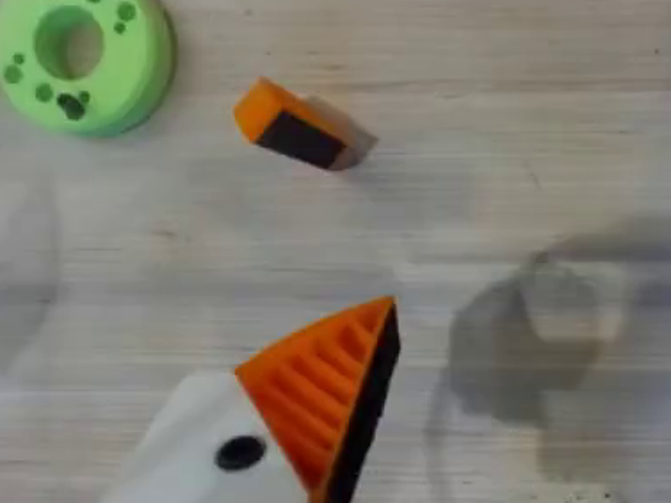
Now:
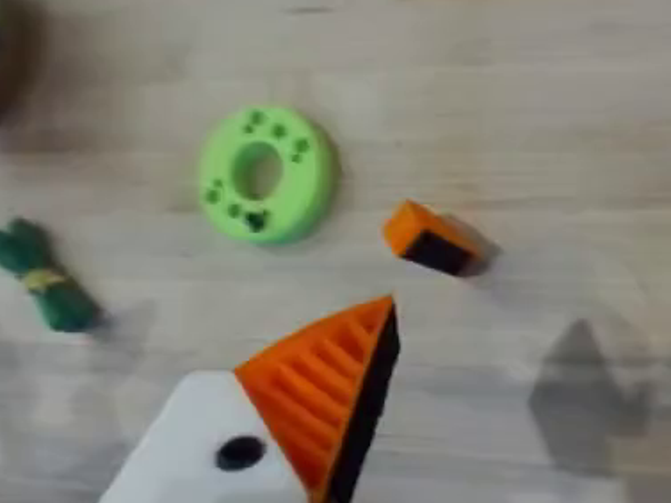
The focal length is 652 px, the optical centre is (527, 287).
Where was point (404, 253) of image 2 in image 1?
[260, 140]
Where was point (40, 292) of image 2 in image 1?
out of view
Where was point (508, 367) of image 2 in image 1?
[392, 267]
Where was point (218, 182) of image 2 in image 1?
[19, 56]
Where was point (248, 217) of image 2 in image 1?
[62, 101]
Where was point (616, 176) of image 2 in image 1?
[503, 55]
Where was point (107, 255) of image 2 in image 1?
out of view
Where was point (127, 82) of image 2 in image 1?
out of view
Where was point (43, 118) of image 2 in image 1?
out of view
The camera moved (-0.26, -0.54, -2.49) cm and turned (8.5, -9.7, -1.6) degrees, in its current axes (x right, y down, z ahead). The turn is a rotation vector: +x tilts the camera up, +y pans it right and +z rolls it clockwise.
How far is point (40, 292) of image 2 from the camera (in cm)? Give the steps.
In image 1: out of view, so can't triangulate
Estimated depth ≈ 43.1 cm
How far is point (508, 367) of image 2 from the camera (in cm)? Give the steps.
In image 1: (392, 267)
Lens distortion: small
With the camera's turn undone = (392, 267) rotated by (-8.5, 9.7, 1.6) degrees = (503, 362)
Shift in x = 503 − 508 = -5 px, too small to triangulate
Estimated depth ≈ 38.0 cm
